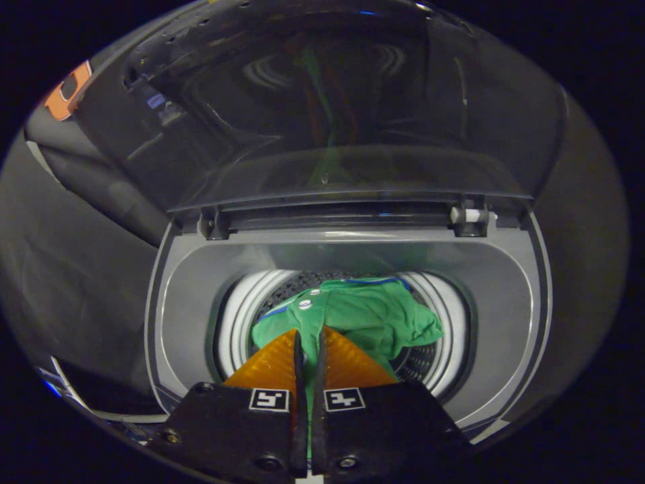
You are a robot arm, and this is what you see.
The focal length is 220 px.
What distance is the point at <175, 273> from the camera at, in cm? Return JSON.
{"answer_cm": 22.2}
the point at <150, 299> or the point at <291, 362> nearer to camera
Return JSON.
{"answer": "point at <291, 362>"}
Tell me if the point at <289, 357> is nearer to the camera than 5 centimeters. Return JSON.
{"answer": false}
